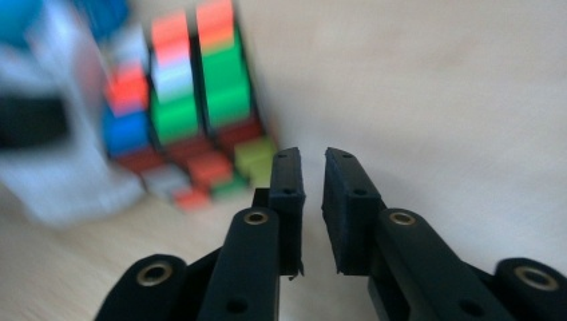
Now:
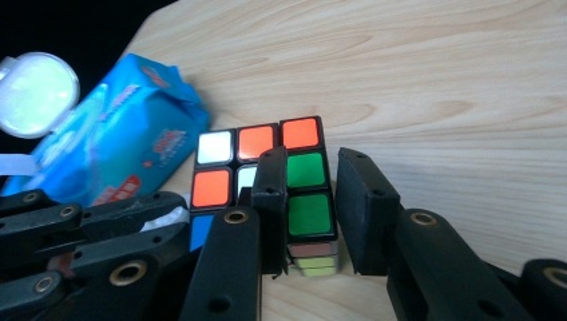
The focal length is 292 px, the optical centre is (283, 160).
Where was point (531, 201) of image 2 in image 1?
[423, 130]
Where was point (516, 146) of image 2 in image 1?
[420, 91]
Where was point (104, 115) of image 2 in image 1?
out of view
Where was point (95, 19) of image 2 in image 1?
out of view
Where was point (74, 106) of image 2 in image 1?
out of view
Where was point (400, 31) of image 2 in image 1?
out of view
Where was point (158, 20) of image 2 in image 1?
out of view
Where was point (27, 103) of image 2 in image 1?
out of view
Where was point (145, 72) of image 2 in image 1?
out of view
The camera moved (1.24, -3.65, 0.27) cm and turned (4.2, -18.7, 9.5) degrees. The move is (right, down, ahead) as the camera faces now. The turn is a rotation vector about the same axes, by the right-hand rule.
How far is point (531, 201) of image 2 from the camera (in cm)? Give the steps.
Same point in image 1: (423, 130)
Lens distortion: small
Without the rotation = (423, 130) rotated by (-4.2, 18.7, -9.5) degrees = (558, 109)
Parallax in y = 109 - 201 = -92 px
Pixels from centre = 109 - 160 = -51 px
Depth = (focal length * move down - pixels from centre * move ahead) / parallax = (292 * (-3.65) - (-51) * 0.27) / (-92) = (-1065.8 - (-13.77)) / (-92) = -1052.03 / (-92) = 11.4 cm
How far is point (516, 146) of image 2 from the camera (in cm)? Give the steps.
Same point in image 1: (420, 91)
Lens distortion: small
Without the rotation = (420, 91) rotated by (-4.2, 18.7, -9.5) degrees = (542, 64)
Parallax in y = 64 - 146 = -82 px
Pixels from centre = 64 - 160 = -96 px
Depth = (focal length * move down - pixels from centre * move ahead) / parallax = (292 * (-3.65) - (-96) * 0.27) / (-82) = (-1065.8 - (-25.92)) / (-82) = -1039.88 / (-82) = 12.7 cm
